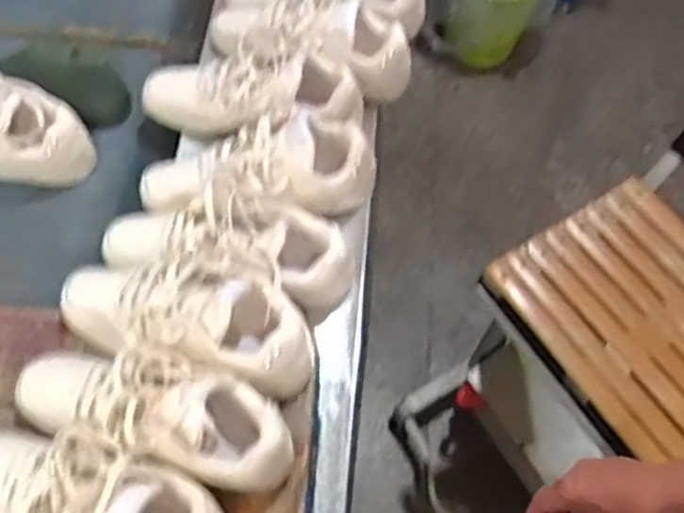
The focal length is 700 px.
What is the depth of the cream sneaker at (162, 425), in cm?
62.9
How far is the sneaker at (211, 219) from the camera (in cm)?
73.1
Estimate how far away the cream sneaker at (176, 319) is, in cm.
66.9
